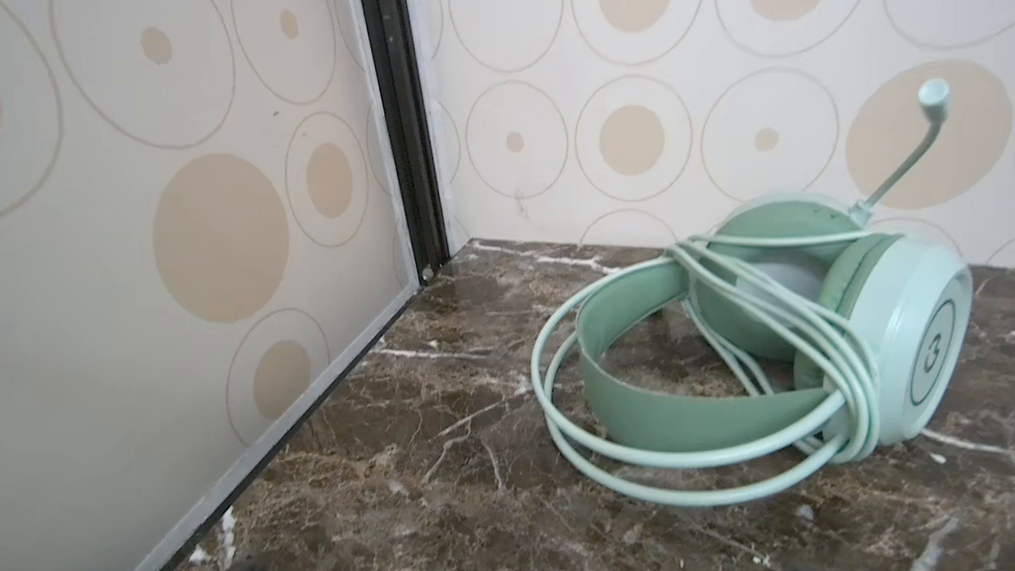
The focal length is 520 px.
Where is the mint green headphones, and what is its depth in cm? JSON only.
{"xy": [822, 294], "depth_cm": 25.2}
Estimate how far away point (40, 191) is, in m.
0.245
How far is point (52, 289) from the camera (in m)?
0.253
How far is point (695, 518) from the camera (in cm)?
25.0
